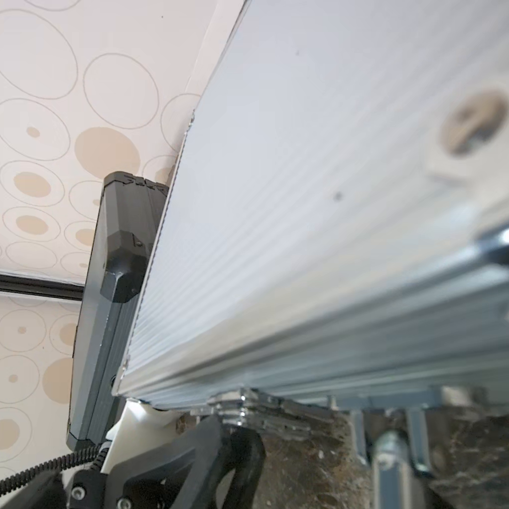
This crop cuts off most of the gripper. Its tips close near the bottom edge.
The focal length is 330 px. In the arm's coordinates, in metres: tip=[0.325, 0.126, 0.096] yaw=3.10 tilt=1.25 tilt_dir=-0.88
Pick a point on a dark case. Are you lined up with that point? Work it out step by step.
Dark case: pixel (111, 310)
Spot straight below the gripper: (426, 469)
Error right in the picture ≈ -0.245 m
Error up in the picture ≈ 0.112 m
Picture right, in the arm's axes = (cos(yaw), sin(yaw)) = (cos(3.10), sin(3.10)) = (-0.999, 0.042)
Picture up, in the arm's axes = (-sin(yaw), cos(yaw)) = (-0.042, -0.999)
Move = error right * picture right + error up * picture up = -0.245 * (-0.999, 0.042) + 0.112 * (-0.042, -0.999) = (0.240, -0.122) m
Target = tip + move = (0.325, 0.126) + (0.240, -0.122) = (0.565, 0.004) m
Distance to move = sqrt(0.240^2 + (-0.122)^2) = 0.269 m
Lined up (within 0.02 m)? 0.269 >= 0.02, so no
